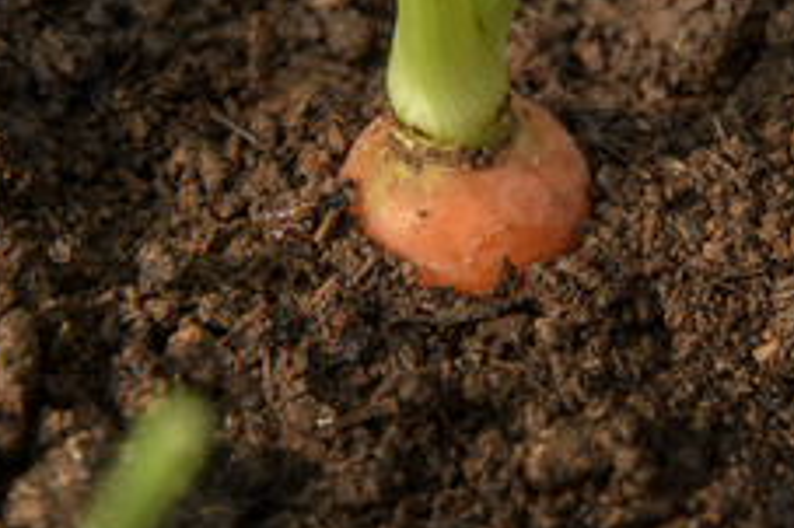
Question: Estimate how far from the lens the spot at pixel 281,487 is. Tell me briefly.
Answer: 35.6 centimetres or so.

Question: camera to the orange carrot root at 470,201 distance pls
Answer in a sentence.
Answer: I'd estimate 37.3 centimetres.

Question: If I'm looking through this camera, how far away is the spot at pixel 452,284? Answer in a sentence.
Answer: It's about 37.9 centimetres away.

Question: In the actual world, the spot at pixel 99,354 is how far from the orange carrot root at 470,201? Tell me briefly.
Answer: 5.2 centimetres

Question: Checking: how far is the spot at pixel 99,354 from my camera right now? Tell me briefly.
Answer: About 37.1 centimetres from the camera.

Question: From this vantage point, how far off is the spot at pixel 627,113? Tell me briefly.
Answer: Depth: 40.1 centimetres.

Question: Quick check: how far is the spot at pixel 627,113 from the spot at pixel 281,487? Answer in a sentence.
Answer: It comes to 7.7 centimetres.

